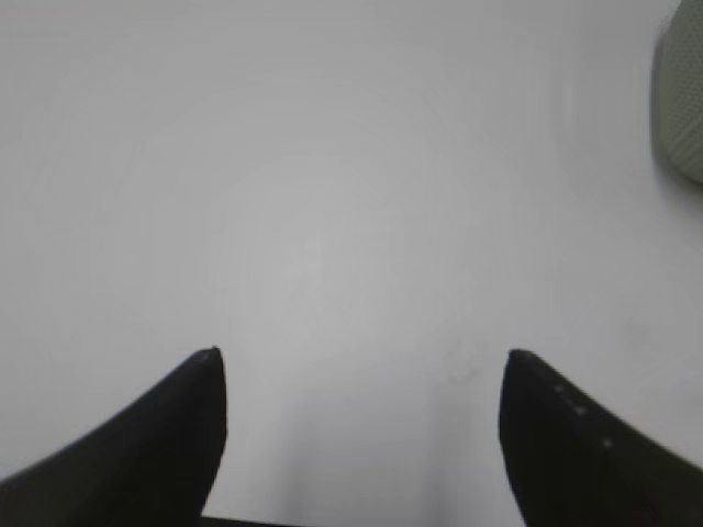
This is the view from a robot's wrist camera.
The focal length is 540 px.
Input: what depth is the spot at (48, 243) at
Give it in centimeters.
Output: Approximately 34.5 centimeters.
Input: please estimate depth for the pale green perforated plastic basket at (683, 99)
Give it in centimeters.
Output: Estimated at 33.1 centimeters.
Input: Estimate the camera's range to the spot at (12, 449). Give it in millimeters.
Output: I'd say 311 millimeters.
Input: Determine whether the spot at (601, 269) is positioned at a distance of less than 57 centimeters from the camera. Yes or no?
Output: Yes
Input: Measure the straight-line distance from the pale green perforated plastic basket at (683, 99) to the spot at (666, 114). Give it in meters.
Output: Around 0.017 meters.
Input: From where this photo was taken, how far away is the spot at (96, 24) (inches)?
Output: Depth: 15.3 inches.
